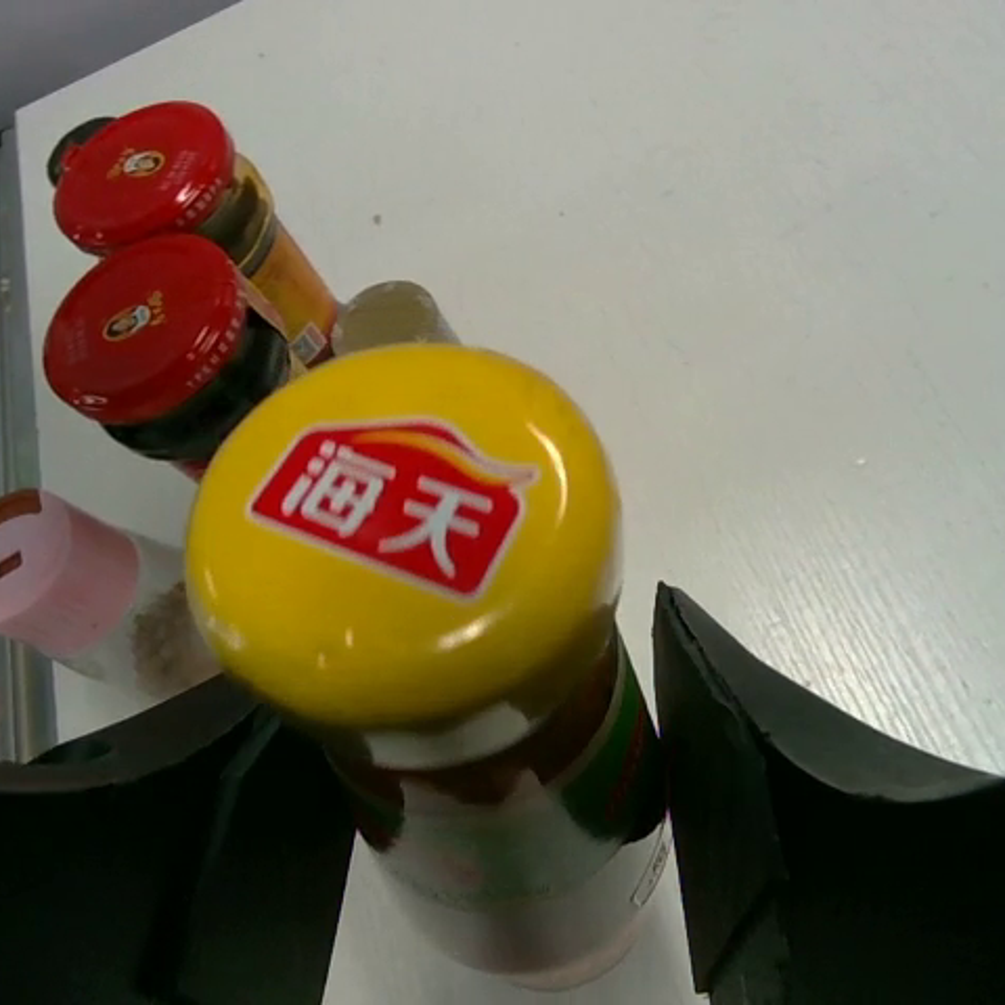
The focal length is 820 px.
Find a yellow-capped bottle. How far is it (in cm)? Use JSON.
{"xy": [403, 534], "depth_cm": 6.4}
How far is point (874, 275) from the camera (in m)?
0.350
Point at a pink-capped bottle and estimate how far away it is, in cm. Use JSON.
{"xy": [40, 574], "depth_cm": 25.2}
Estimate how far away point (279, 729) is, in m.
0.093
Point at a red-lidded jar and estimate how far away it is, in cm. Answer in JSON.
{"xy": [166, 346], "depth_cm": 24.0}
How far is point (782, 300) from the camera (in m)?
0.355
